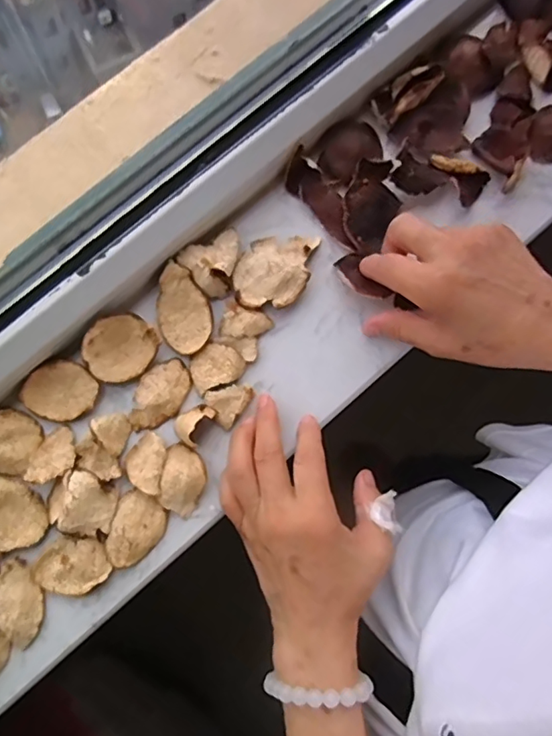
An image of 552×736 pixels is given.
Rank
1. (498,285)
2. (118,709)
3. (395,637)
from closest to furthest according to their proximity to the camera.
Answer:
(498,285) → (395,637) → (118,709)

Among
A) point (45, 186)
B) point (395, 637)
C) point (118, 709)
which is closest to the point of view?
point (395, 637)

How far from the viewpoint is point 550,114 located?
421 millimetres

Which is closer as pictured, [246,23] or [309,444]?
[309,444]

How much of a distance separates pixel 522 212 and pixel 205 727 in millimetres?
946

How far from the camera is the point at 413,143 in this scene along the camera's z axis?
0.42 metres

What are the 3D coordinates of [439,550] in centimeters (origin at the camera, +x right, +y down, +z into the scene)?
(11.7, 13.2, 38.2)

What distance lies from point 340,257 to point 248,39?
0.19m

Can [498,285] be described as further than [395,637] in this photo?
No

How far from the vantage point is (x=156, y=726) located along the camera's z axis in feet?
2.59

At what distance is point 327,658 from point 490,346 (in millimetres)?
213

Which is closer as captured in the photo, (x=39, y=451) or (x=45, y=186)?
(x=39, y=451)

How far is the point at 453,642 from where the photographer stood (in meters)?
0.28

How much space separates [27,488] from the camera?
346 millimetres

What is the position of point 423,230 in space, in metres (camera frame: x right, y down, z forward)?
(0.089, -0.082, 0.342)

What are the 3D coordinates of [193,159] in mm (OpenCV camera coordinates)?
(-55, -136, 365)

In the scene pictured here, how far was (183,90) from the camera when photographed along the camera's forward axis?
1.441 ft

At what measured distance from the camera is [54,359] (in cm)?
35.9

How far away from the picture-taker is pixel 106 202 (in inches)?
13.64

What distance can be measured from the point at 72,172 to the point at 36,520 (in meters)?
0.26

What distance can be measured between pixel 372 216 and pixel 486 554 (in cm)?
23.8

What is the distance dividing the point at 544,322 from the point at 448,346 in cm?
5.4

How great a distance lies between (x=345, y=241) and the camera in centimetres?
39.6
